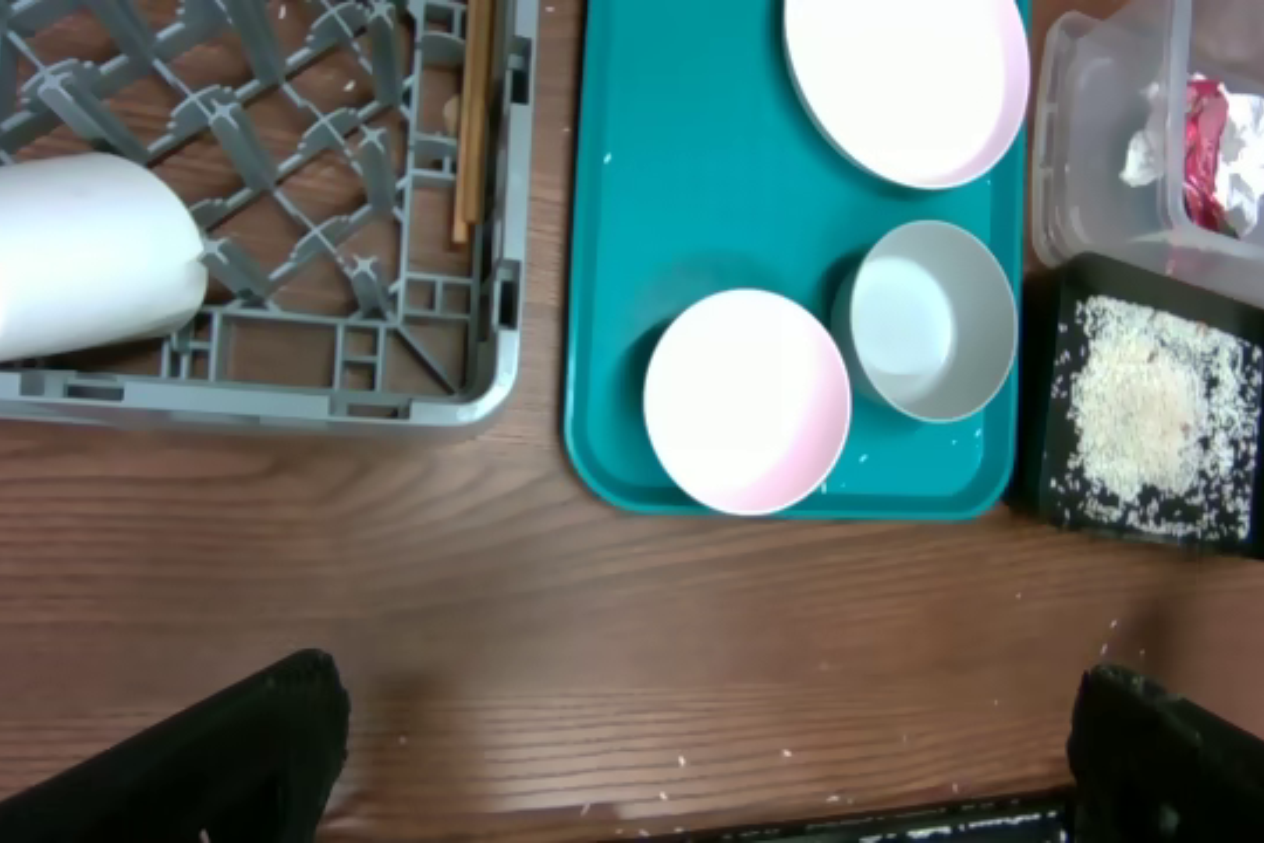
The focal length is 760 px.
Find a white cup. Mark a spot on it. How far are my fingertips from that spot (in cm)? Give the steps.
Where the fingertips would meet: at (704, 692), depth ~ 9.5 cm
White cup: at (66, 261), depth ~ 26.2 cm
Ahead = object depth - fingertip depth = 26.2 - 9.5 = 16.7 cm
Right of the fingertips ~ -22.3 cm
Down from the fingertips ~ -9.0 cm
Distance = sqrt(ahead**2 + right**2 + down**2) = sqrt(16.7**2 + (-22.3)**2 + (-9.0)**2) = 29.3 cm
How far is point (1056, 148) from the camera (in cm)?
54.2
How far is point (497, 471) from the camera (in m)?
0.409
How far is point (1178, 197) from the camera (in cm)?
45.5
